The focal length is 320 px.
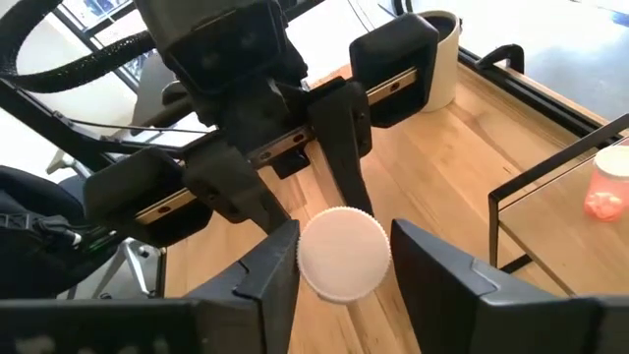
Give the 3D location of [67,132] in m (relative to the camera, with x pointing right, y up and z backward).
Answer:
(-0.446, 0.079, -0.553)

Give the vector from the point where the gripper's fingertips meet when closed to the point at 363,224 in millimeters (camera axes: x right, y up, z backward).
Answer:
(2, 4, 14)

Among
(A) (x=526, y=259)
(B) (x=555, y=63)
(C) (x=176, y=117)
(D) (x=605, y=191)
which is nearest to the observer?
(D) (x=605, y=191)

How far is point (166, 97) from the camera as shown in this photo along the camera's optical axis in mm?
959

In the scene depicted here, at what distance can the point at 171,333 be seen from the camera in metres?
0.04

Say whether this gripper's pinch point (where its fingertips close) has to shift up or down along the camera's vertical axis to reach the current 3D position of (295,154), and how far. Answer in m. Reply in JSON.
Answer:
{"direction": "up", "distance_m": 0.031}

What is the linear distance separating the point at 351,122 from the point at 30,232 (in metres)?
0.82

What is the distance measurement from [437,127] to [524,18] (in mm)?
1958

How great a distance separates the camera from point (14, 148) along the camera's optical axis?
5.576 ft

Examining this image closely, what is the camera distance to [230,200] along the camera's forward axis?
0.16m

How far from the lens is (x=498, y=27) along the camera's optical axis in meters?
2.00

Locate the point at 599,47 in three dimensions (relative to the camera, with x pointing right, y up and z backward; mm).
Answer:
(1403, 655, -1592)

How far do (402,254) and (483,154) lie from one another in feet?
1.54

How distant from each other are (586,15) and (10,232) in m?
2.60

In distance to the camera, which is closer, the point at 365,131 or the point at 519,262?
the point at 365,131

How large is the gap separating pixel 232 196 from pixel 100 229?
2.595ft

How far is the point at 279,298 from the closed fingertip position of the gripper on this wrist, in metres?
0.04

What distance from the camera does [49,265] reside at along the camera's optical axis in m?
0.73

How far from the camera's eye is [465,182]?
483mm

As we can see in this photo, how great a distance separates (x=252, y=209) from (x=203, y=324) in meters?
0.13

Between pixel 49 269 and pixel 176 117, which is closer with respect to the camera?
pixel 49 269

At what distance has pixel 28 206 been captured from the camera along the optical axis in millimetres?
1180

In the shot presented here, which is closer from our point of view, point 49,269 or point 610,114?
point 49,269

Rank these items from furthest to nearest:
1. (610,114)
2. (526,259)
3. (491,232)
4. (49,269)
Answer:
(610,114) → (49,269) → (526,259) → (491,232)

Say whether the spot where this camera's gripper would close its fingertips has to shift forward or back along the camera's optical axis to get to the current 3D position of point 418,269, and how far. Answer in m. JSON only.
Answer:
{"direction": "back", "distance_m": 0.025}

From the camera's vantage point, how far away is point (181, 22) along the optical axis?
0.12 metres

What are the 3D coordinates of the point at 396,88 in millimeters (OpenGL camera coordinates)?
(42, 49, -178)
